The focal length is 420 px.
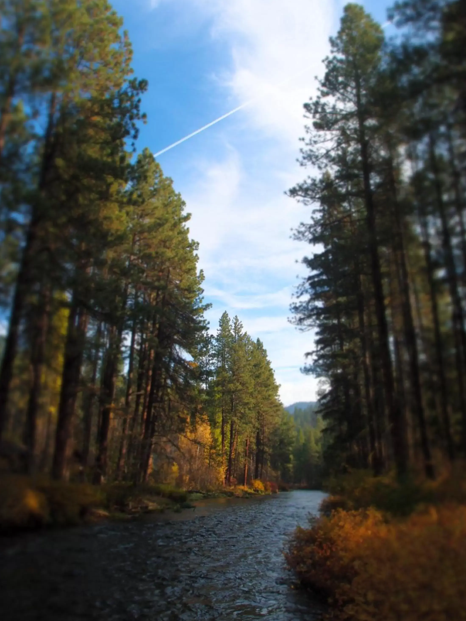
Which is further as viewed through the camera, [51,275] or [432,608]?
[51,275]

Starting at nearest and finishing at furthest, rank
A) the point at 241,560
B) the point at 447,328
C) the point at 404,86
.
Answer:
the point at 447,328
the point at 404,86
the point at 241,560

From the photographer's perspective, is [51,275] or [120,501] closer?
[51,275]

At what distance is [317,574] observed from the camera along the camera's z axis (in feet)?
29.0

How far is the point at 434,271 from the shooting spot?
241 inches

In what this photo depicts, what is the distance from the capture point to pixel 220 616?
25.9 feet

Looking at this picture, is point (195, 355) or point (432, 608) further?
point (195, 355)

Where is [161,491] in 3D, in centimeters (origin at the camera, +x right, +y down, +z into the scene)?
(-404, 1020, 2387)

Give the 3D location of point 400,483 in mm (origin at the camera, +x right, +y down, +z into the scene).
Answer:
(2830, 2935, 7201)

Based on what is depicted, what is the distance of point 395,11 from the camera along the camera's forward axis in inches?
304

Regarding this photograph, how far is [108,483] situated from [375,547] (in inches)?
566

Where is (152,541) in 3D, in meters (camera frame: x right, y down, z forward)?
(-2.57, 7.42, 13.60)

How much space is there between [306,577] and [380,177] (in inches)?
368

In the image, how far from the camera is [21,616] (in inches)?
236

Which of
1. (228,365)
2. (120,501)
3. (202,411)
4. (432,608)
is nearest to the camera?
(432,608)

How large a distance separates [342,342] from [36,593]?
16032 millimetres

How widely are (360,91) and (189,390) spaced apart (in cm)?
1898

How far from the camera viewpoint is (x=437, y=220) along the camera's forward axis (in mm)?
6262

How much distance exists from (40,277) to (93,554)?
6466 mm

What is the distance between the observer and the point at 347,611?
653cm

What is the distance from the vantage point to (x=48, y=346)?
27.3 feet

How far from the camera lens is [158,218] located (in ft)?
68.0

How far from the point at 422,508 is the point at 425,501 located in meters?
0.10
